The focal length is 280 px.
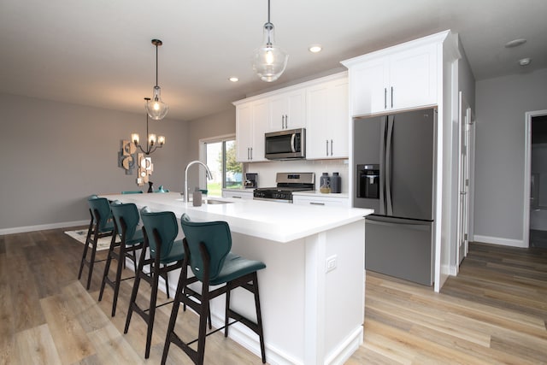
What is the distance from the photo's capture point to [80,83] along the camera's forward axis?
4621 millimetres

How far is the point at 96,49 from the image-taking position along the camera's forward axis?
336cm

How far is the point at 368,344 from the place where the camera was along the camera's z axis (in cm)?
190

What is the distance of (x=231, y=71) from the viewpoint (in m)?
4.15

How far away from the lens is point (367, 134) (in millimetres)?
3098

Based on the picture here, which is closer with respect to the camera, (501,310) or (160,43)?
(501,310)

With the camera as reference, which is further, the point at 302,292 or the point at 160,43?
the point at 160,43

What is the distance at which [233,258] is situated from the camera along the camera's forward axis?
1.76m

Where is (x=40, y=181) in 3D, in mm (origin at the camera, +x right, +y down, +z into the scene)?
(-4689, -17, 5684)

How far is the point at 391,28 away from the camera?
291 centimetres

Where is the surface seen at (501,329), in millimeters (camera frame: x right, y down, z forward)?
(1669, 1077, 2068)

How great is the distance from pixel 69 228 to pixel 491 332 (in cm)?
692

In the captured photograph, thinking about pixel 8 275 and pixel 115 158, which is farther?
pixel 115 158

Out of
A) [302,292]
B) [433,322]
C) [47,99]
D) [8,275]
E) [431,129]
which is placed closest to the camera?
[302,292]

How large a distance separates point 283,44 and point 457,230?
116 inches

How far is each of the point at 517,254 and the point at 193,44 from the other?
4991 mm

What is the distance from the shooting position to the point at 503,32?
2945 millimetres

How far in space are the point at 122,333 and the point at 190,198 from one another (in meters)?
1.25

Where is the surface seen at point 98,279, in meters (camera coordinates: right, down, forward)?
(-1.89, 1.05, 3.05)

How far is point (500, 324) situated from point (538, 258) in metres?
2.29

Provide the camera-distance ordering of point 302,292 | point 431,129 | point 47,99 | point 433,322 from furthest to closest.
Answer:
1. point 47,99
2. point 431,129
3. point 433,322
4. point 302,292

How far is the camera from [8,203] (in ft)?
17.6

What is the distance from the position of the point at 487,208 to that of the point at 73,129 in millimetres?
7969
